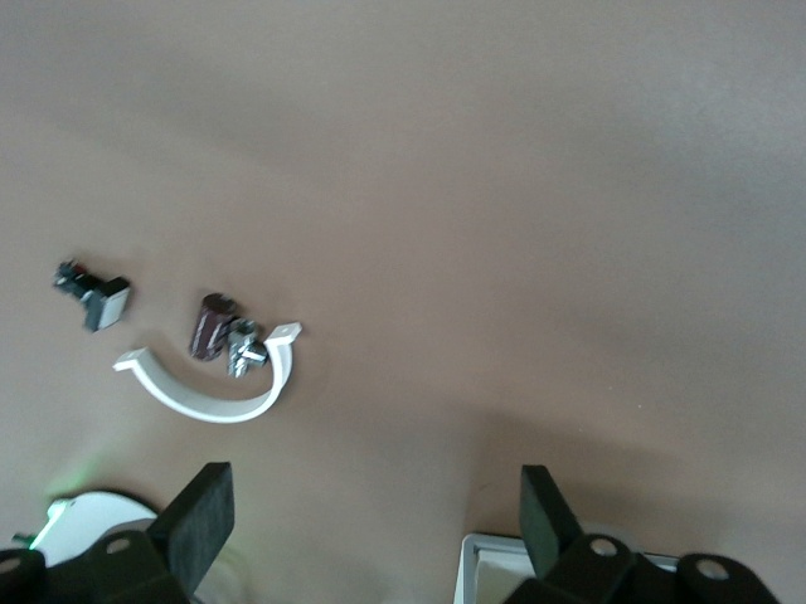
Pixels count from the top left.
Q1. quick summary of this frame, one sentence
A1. A curved arc piece, two small cylinder-like parts and a small dark part lie on a plain surface, with black gripper fingers and two partly visible items along the bottom edge.

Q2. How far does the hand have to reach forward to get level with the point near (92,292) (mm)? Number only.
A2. 274

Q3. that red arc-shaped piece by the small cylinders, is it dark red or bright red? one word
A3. White

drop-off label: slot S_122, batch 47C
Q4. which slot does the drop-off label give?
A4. The label gives slot S_122.

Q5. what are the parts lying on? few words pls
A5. a plain beige-brown surface

